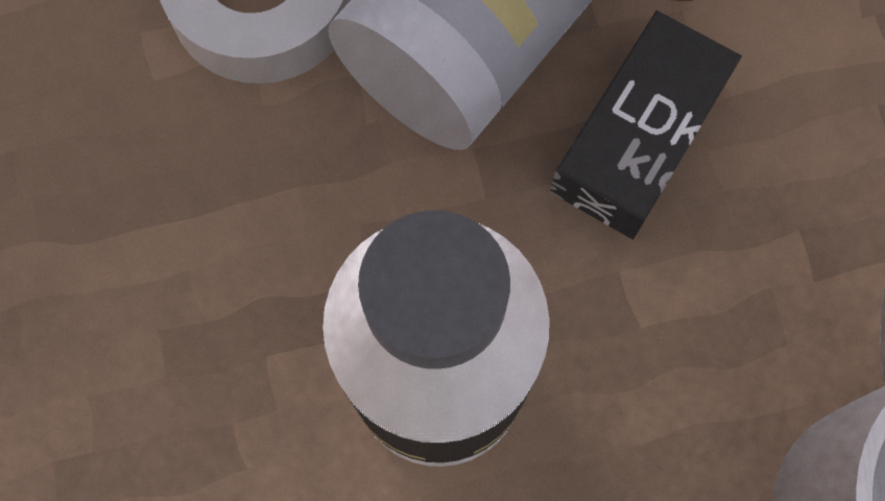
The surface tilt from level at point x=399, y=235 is 0°.
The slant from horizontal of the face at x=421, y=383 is 62°.
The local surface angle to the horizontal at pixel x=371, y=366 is 62°.
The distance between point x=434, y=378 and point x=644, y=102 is 14.6 cm.
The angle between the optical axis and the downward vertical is 16°.
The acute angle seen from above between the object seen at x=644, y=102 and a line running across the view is 58°.
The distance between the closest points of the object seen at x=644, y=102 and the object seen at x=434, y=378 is 4.5 cm.
